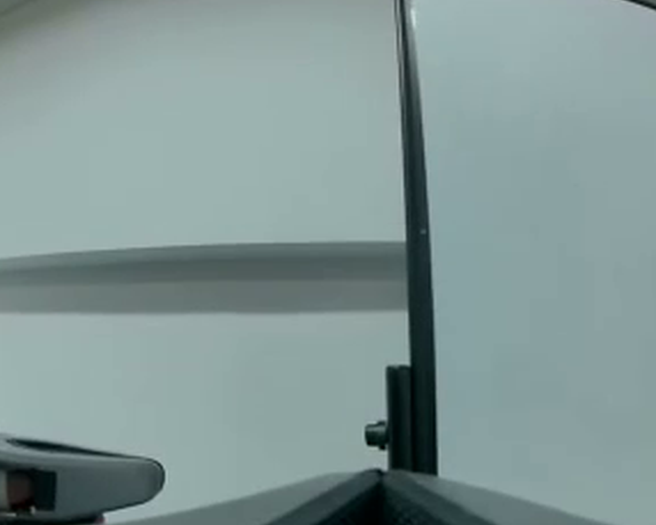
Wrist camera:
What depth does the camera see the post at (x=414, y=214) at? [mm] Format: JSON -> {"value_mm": 301}
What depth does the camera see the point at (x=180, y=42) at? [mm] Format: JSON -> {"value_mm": 1173}
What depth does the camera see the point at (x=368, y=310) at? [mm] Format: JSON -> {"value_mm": 995}
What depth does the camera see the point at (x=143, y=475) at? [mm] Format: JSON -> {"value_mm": 167}
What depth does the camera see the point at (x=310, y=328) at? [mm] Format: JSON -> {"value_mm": 982}
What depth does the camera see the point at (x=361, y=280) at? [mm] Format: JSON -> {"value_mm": 1023}
